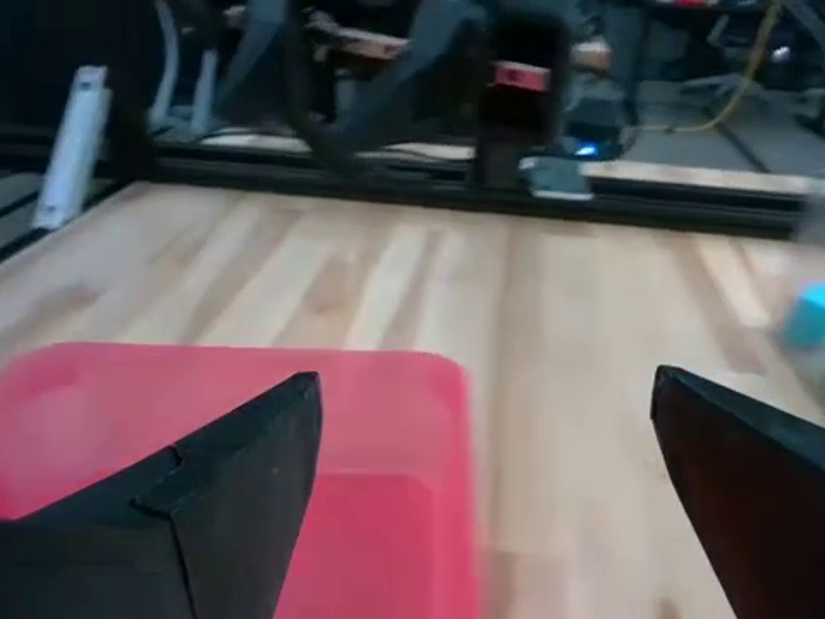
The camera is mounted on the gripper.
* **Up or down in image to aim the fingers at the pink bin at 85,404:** down
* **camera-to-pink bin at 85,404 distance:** 29.5 cm
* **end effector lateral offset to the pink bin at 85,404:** left 20.3 cm
